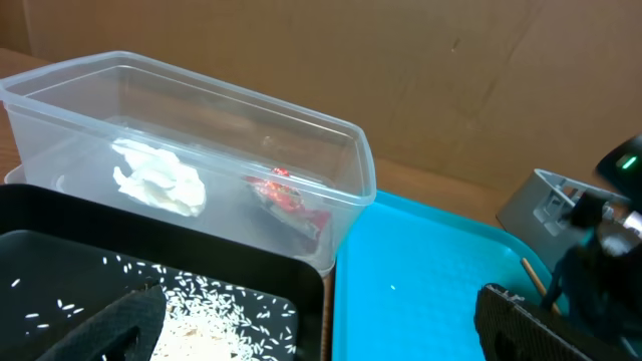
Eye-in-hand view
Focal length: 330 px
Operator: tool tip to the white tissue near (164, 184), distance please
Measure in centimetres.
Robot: Around 22.5 centimetres
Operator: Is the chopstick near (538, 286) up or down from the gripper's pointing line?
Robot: Down
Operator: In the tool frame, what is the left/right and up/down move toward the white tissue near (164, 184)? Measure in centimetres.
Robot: 13.3 centimetres left and 5.1 centimetres down
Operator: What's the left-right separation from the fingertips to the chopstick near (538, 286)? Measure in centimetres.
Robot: 28.4 centimetres right
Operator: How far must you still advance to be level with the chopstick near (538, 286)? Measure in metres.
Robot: Around 0.250 metres
